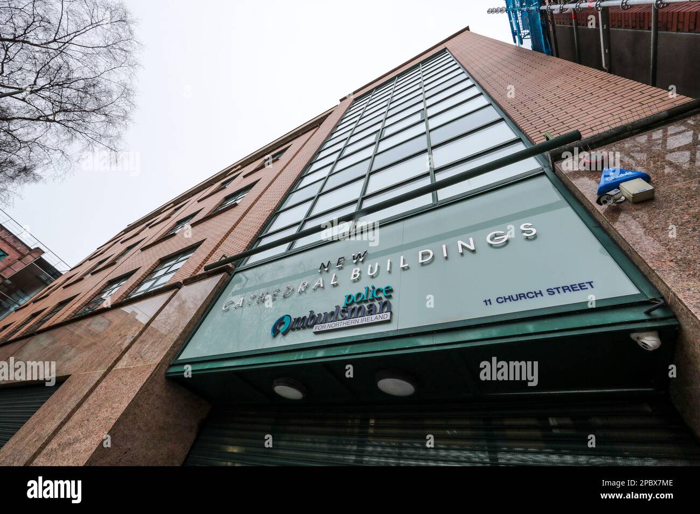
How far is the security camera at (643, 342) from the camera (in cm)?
214.3
